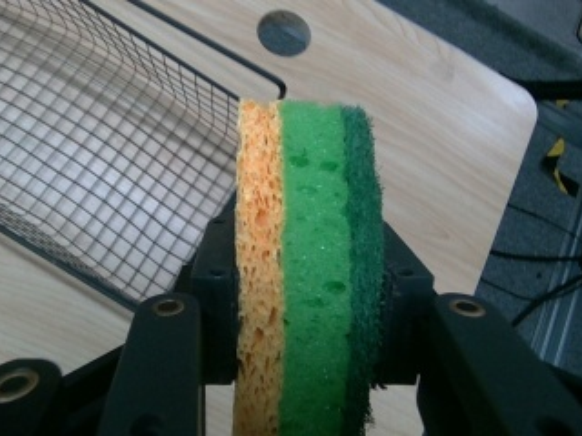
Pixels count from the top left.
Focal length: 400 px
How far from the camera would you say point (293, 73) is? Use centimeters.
Roughly 34.8 cm.
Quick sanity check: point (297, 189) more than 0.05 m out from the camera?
yes
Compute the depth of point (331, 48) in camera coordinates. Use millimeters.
Its depth is about 363 mm.
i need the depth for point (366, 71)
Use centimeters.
Point (366, 71) sits about 36.5 cm away.
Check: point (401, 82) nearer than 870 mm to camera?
yes
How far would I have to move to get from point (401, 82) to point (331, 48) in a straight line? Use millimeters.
Best guess: 71 mm.
